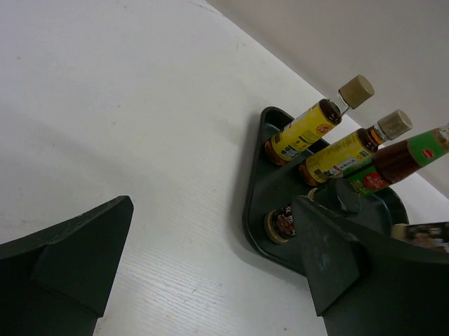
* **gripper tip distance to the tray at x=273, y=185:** 23.7 cm
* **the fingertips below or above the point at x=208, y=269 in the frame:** above
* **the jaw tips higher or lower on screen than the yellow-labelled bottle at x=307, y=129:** lower
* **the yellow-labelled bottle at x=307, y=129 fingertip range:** 23.2 cm
